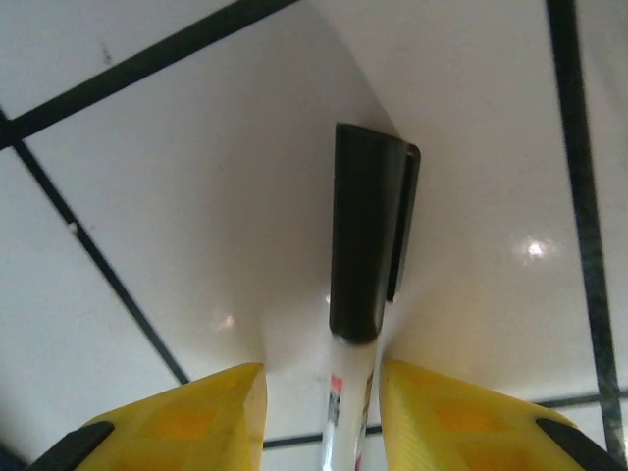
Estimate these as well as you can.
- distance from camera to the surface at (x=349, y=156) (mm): 64
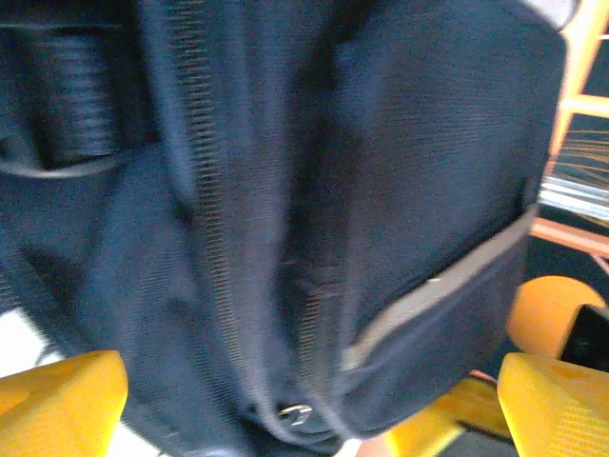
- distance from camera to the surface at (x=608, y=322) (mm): 173
